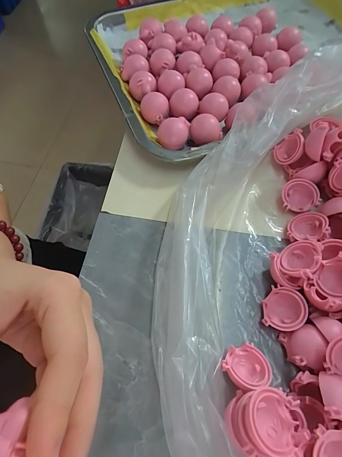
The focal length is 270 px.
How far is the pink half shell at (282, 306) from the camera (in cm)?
19.3
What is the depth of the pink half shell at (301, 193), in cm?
23.7
